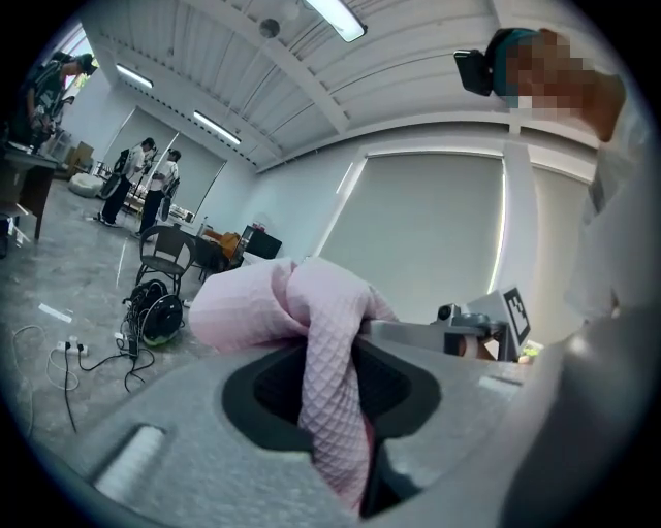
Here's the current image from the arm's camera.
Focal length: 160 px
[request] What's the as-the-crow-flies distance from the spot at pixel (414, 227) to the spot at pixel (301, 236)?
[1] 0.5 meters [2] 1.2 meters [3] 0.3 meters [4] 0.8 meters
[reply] 2
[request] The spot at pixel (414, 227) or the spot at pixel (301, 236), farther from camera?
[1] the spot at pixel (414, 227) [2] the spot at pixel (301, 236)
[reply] 2
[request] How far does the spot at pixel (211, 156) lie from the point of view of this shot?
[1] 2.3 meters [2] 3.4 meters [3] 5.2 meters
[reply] 2
